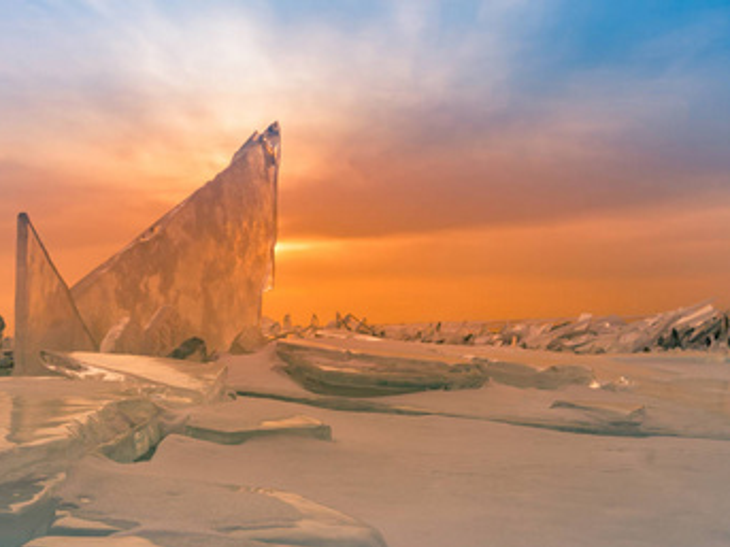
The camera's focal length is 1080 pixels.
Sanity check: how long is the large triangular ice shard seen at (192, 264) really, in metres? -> 1.20
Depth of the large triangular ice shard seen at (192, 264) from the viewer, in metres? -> 4.60
